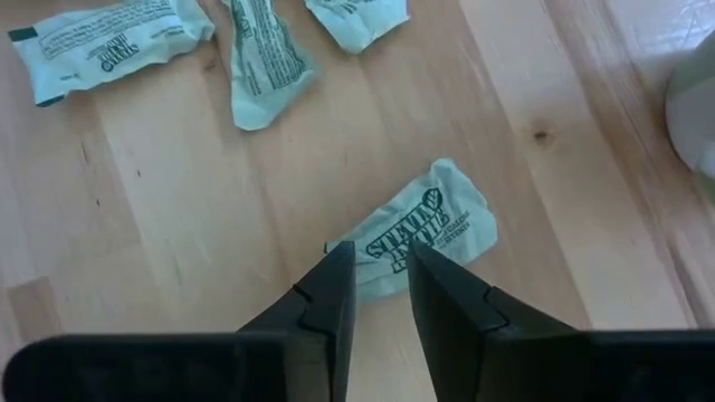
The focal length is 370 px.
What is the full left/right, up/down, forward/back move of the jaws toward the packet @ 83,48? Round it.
Left by 10 cm, then up by 6 cm, then forward by 3 cm
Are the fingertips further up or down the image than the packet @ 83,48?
Down
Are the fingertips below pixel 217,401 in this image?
No
